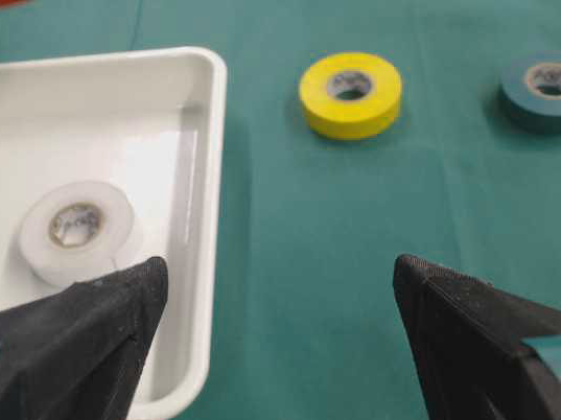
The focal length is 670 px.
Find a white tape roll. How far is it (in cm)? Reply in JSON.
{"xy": [80, 234], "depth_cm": 44.5}
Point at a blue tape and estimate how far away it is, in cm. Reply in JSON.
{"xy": [552, 91], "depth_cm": 49.8}
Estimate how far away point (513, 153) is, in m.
0.47
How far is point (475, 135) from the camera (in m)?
0.48
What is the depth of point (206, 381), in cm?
39.0
